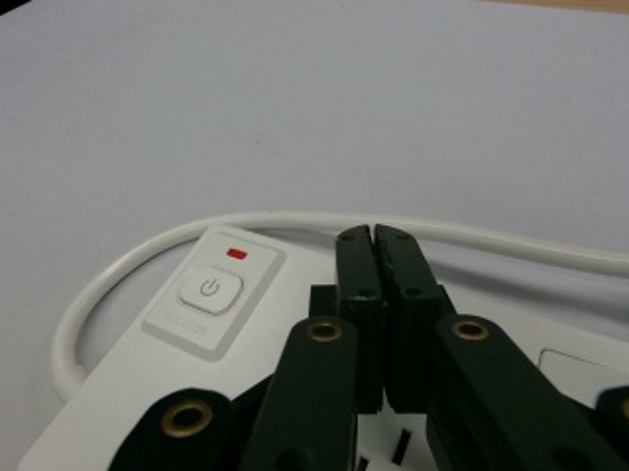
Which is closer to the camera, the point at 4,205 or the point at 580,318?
the point at 580,318

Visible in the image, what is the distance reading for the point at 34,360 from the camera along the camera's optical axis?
0.498 ft

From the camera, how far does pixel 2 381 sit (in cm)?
14.8

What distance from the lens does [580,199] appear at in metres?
0.15

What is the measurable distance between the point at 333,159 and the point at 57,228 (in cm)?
12.8

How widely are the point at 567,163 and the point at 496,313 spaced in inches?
3.93

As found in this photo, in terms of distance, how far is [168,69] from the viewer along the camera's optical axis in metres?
0.29

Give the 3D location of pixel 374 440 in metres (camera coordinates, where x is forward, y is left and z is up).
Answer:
(0.080, -0.011, -0.039)

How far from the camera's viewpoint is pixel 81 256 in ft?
0.60

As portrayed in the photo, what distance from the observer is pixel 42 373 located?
5.81 inches

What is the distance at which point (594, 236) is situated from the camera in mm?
141

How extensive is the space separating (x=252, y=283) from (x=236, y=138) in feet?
0.38

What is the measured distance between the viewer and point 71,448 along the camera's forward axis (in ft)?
0.34

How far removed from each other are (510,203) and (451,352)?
0.371 feet

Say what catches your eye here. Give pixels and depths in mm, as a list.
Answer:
- small red light (238, 254): 131 mm

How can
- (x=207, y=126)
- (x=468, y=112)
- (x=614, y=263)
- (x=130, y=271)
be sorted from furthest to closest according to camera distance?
(x=207, y=126) > (x=468, y=112) > (x=130, y=271) > (x=614, y=263)

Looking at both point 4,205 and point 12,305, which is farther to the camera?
point 4,205

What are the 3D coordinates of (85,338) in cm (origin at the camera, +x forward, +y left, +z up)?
(15.4, 8.0, -3.6)
